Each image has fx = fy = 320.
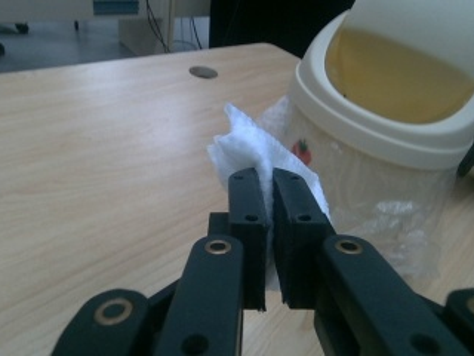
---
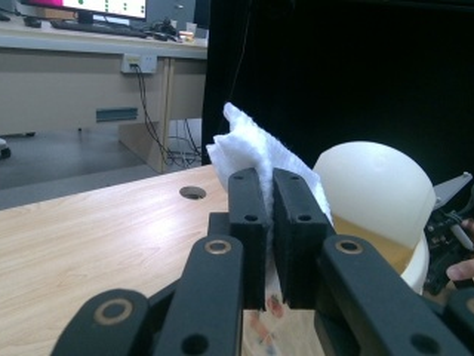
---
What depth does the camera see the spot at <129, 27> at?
The distance between the lens and the spot at <129, 27> is 69.3 inches.
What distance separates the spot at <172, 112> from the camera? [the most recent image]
Along the camera's viewing axis, the spot at <172, 112> is 72.3 inches out.
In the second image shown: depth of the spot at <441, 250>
Seen from the camera, the spot at <441, 250> lies at a depth of 16.0 inches.
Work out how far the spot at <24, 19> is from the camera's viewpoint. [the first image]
Relative to the camera, the spot at <24, 19> sits at a depth of 50.3 inches.
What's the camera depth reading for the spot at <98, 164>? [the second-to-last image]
The spot at <98, 164> sits 13.0 inches from the camera.
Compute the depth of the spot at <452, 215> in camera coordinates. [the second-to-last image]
The distance from the camera to the spot at <452, 215> is 15.0 inches.
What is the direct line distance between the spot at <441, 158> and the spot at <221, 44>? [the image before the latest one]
Taking depth into account, the spot at <441, 158> and the spot at <221, 44> are 61.9 inches apart.
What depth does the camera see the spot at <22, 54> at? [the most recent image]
The distance between the lens and the spot at <22, 54> is 49.6 inches.
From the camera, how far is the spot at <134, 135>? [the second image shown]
The spot at <134, 135> has a depth from the camera of 83.8 inches.
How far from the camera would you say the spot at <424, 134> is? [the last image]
The image puts the spot at <424, 134> at a depth of 41.9 inches.
